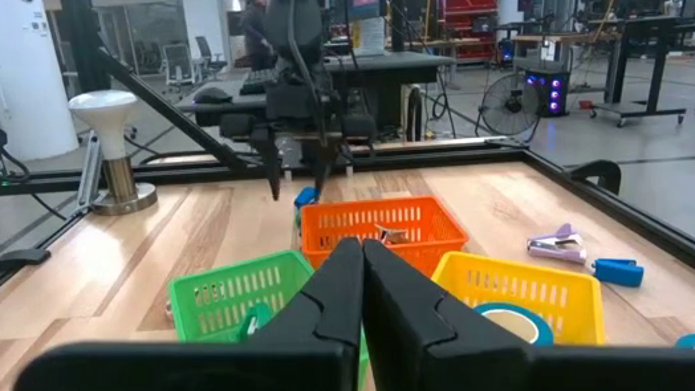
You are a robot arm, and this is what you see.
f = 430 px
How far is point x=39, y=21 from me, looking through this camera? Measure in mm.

2975 mm

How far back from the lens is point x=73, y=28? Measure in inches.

24.5 in

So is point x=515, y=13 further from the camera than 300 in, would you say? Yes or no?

no

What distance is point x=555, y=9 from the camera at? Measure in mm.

4011 mm

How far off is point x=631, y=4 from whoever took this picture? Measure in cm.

339.9 cm

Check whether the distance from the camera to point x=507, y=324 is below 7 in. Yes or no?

no

